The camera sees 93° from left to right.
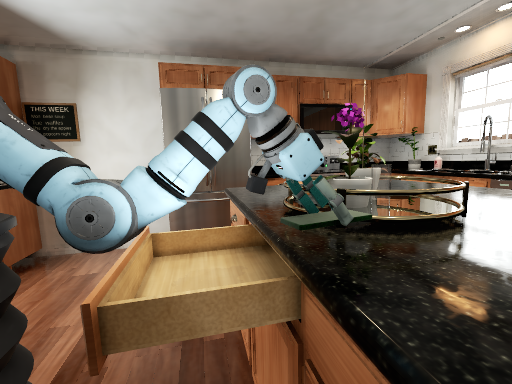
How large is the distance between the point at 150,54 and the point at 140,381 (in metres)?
3.272

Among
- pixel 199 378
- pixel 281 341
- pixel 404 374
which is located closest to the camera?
pixel 404 374

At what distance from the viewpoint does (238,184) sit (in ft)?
8.807

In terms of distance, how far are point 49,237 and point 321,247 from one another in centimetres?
368.8

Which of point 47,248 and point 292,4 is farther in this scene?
point 47,248

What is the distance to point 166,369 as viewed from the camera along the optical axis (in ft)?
4.256

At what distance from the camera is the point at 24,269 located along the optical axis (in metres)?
2.627

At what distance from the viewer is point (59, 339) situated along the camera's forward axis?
154.7cm

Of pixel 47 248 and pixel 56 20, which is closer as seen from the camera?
pixel 56 20

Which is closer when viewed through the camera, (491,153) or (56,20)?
(56,20)

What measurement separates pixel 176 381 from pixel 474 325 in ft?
4.648

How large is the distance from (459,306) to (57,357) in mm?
1953

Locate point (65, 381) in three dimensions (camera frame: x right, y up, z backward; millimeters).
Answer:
(-970, -965, -1243)

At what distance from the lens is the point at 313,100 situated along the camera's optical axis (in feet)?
10.560

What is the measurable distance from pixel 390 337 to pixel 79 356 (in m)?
1.825

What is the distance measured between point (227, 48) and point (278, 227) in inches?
116.48

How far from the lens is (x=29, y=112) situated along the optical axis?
278.3 cm

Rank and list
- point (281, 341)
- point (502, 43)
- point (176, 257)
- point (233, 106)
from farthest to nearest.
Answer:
1. point (502, 43)
2. point (176, 257)
3. point (281, 341)
4. point (233, 106)

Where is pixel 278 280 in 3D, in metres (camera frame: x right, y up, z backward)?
(0.048, -0.191, -0.526)

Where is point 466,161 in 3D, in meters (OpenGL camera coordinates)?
(2.424, 0.351, -2.812)

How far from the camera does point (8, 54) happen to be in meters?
2.693

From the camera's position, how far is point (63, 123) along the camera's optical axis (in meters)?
2.870

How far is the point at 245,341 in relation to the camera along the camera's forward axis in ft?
4.097
